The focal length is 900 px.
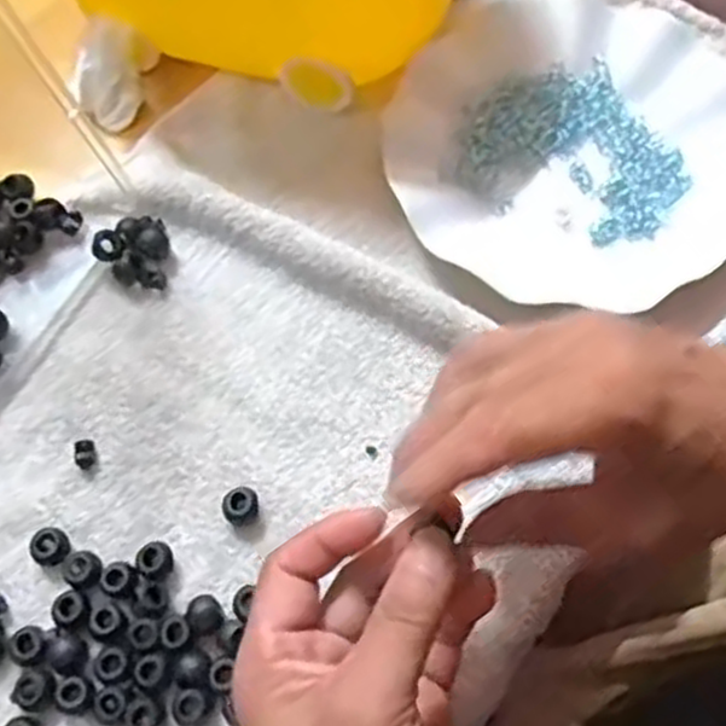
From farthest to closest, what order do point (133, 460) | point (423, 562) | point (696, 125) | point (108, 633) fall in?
1. point (696, 125)
2. point (133, 460)
3. point (108, 633)
4. point (423, 562)

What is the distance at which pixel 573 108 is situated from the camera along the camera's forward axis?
1.530ft

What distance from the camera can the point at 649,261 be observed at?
1.386 feet

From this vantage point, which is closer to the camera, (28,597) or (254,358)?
(28,597)

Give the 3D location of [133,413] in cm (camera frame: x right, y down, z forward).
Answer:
(-10.5, 2.3, 42.1)

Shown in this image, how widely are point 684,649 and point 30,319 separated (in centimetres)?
33.9

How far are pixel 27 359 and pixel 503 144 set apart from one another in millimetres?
258

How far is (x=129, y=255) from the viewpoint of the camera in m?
0.443

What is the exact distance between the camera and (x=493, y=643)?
0.364m

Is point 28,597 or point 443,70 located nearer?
point 28,597

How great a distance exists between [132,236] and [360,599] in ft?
0.710

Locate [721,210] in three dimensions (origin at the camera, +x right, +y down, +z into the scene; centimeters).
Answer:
(17.3, -7.4, 42.9)

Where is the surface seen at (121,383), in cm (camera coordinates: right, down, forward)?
(-11.3, 0.9, 42.8)

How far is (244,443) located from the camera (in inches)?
16.25

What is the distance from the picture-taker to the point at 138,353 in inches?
17.11

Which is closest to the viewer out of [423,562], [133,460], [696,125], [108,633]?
[423,562]

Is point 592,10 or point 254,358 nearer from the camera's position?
point 254,358

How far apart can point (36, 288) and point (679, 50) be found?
353 millimetres

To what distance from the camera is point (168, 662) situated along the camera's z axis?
14.46 inches

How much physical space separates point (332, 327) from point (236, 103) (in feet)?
0.473

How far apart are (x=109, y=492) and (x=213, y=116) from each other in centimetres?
20.6

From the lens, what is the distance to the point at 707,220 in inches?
16.88

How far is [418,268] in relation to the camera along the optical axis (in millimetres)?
440
